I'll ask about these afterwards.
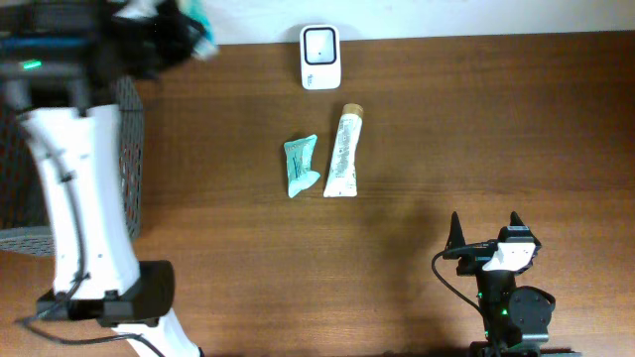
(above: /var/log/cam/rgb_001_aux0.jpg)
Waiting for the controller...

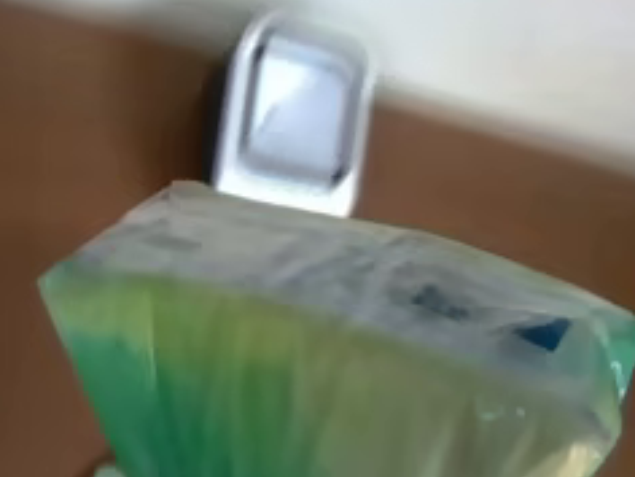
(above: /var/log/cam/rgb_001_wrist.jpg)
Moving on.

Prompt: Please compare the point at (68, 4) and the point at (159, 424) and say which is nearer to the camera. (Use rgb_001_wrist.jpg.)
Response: The point at (159, 424)

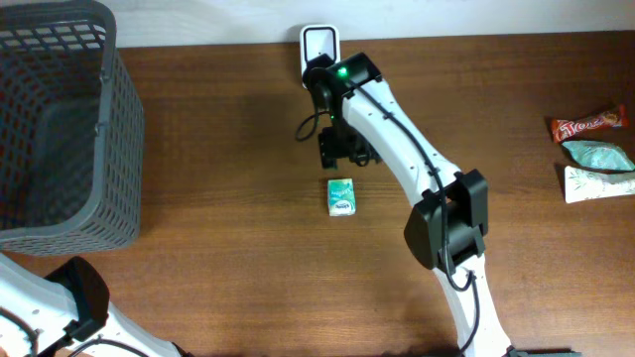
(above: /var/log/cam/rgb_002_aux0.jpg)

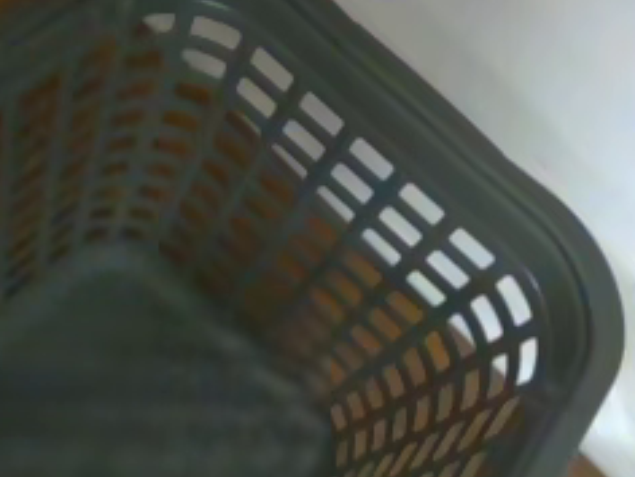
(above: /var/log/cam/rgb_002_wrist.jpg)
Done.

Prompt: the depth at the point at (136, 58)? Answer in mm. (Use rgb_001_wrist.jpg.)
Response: Approx. 549 millimeters

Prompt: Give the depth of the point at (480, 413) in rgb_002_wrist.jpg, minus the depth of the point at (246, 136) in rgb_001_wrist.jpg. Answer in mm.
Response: -66 millimeters

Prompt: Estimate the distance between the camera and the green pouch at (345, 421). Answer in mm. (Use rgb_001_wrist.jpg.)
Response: Approx. 69 millimeters

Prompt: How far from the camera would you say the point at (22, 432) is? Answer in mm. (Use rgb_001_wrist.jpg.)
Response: Approx. 457 millimeters

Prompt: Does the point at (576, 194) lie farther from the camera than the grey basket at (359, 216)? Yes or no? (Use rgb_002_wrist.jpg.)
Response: Yes

